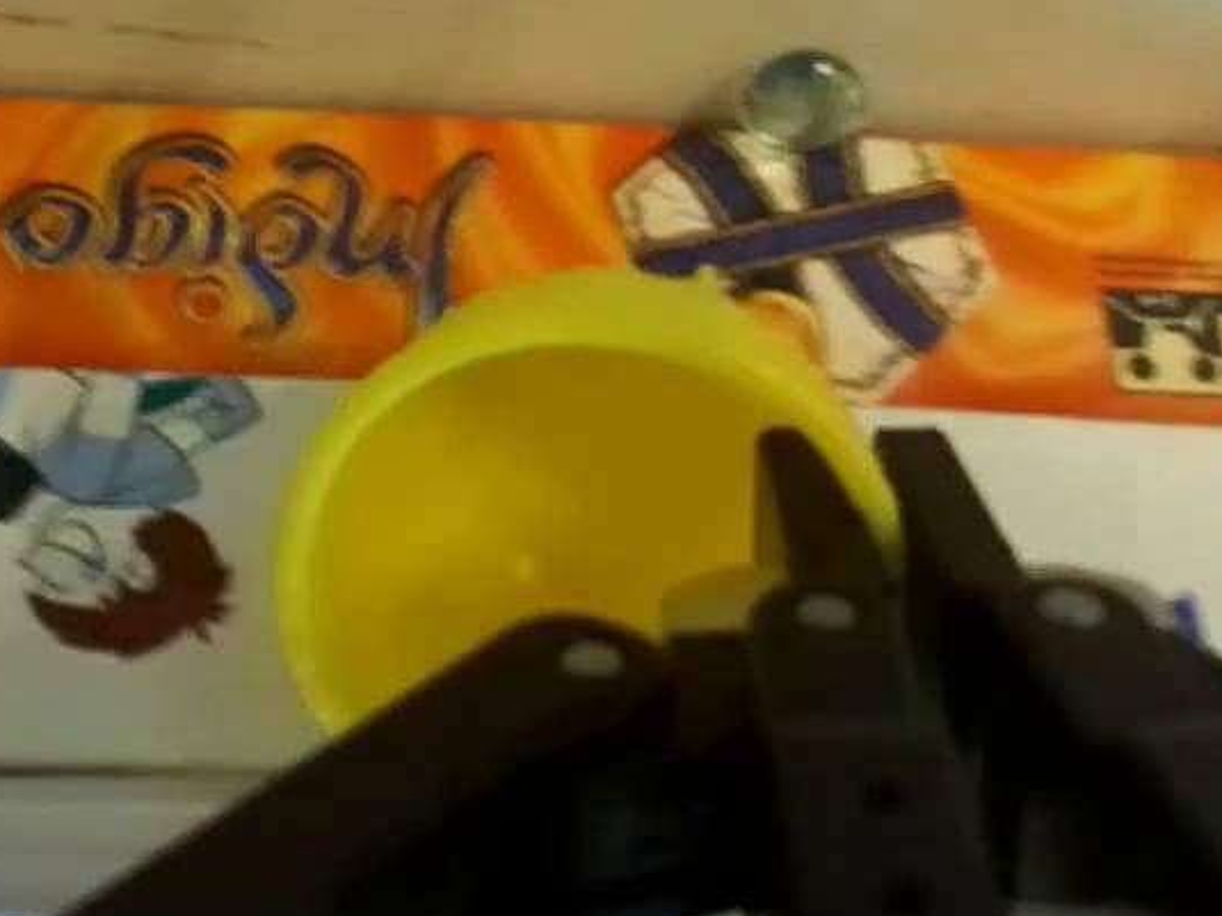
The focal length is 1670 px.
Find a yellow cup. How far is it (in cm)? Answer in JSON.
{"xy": [553, 510], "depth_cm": 18.6}
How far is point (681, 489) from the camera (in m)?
0.185
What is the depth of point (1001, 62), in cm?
23.9
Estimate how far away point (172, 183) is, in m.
0.236
